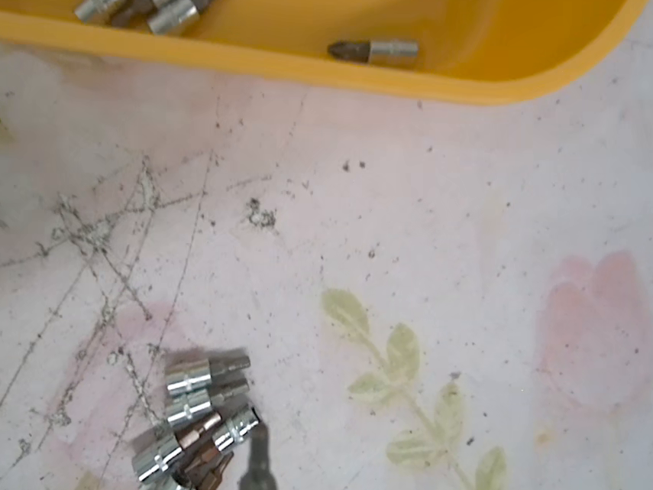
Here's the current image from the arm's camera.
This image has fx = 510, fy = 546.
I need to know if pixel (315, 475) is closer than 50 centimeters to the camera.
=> Yes.
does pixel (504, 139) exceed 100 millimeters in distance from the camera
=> Yes.
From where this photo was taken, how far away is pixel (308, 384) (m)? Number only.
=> 0.21
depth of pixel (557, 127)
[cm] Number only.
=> 23
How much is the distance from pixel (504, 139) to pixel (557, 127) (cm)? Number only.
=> 2
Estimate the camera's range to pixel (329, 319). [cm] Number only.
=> 21
